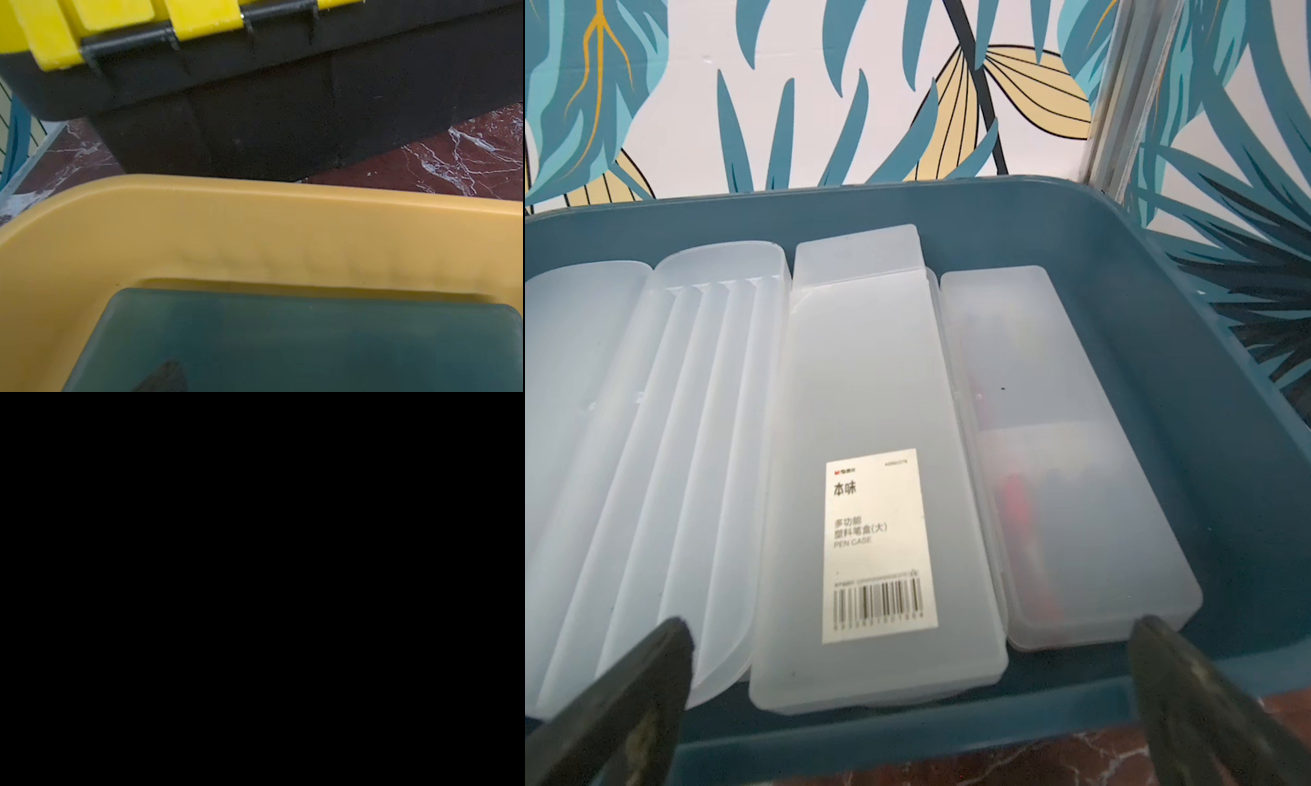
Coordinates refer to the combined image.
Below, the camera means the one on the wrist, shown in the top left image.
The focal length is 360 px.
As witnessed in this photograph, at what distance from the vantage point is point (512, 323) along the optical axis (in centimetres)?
14.4

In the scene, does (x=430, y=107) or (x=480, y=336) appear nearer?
(x=480, y=336)

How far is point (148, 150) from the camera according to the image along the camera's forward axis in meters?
0.20

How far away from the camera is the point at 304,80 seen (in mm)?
188

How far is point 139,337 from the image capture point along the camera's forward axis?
0.611 feet

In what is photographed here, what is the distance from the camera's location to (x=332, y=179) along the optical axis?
25.7 cm

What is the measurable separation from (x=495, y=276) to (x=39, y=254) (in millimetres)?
206

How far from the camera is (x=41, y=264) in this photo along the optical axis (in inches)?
7.64

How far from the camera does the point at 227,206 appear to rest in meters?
0.18

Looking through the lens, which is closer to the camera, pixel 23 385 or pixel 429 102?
pixel 23 385

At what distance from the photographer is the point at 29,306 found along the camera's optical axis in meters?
0.19

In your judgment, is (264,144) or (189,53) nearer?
(189,53)

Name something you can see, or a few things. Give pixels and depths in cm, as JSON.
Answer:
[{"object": "yellow box", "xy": [352, 231], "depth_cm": 16.5}]

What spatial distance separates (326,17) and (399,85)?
77mm

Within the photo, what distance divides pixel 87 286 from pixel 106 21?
0.12 meters

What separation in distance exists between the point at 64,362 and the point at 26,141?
270mm

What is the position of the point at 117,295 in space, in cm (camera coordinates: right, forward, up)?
(-6.4, 20.3, -4.3)

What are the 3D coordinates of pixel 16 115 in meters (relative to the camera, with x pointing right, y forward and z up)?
(-0.212, 0.402, 0.071)
